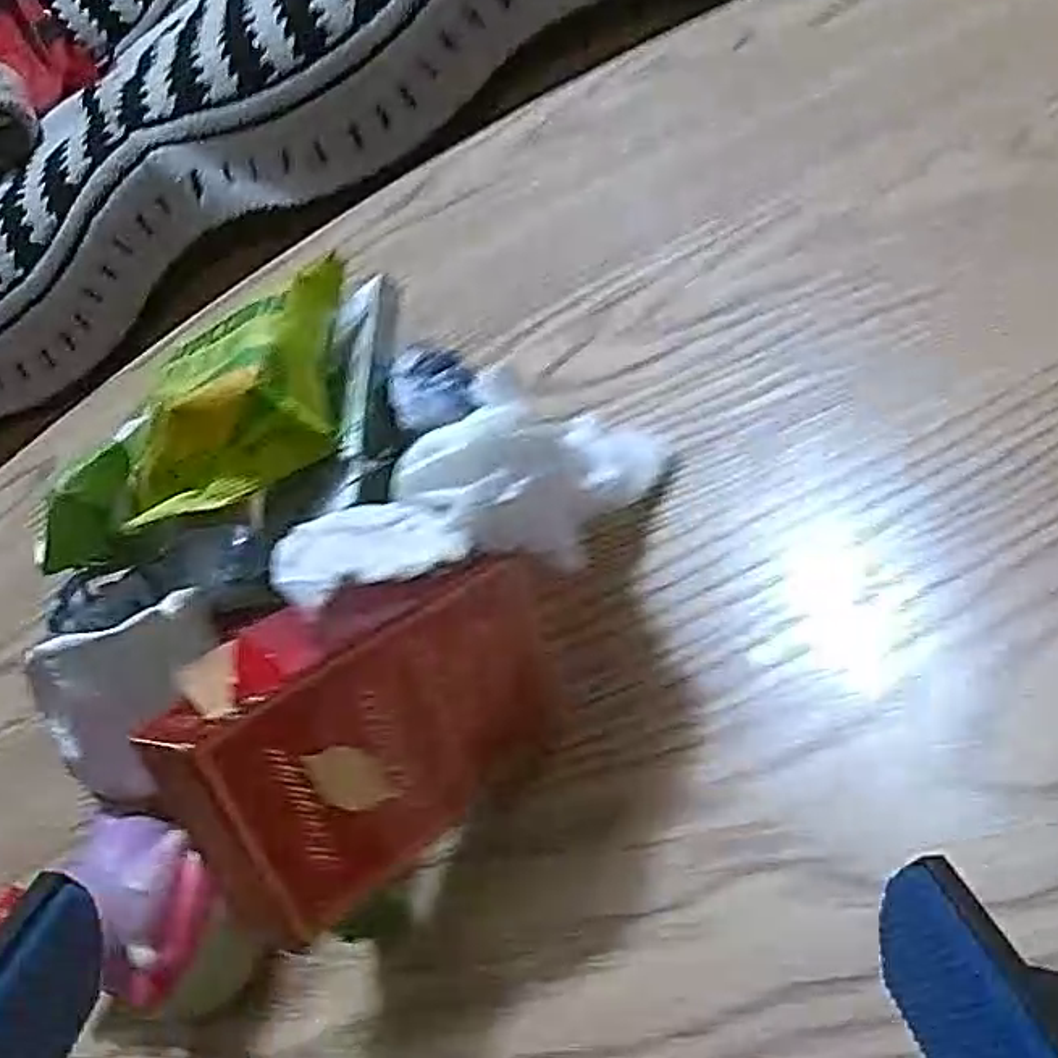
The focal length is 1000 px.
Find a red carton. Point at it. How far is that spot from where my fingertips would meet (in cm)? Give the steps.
Where the fingertips would meet: pixel (503, 883), depth ~ 12.9 cm
Red carton: pixel (315, 792), depth ~ 20.0 cm
Forward = object depth - fingertip depth = 20.0 - 12.9 = 7.1 cm
Right of the fingertips ~ -3.8 cm
Down from the fingertips ~ 0.1 cm
Straight-line distance = sqrt(forward**2 + right**2 + down**2) = sqrt(7.1**2 + (-3.8)**2 + 0.1**2) = 8.1 cm
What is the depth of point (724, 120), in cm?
35.3
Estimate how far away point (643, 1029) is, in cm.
19.7
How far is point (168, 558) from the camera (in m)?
0.34
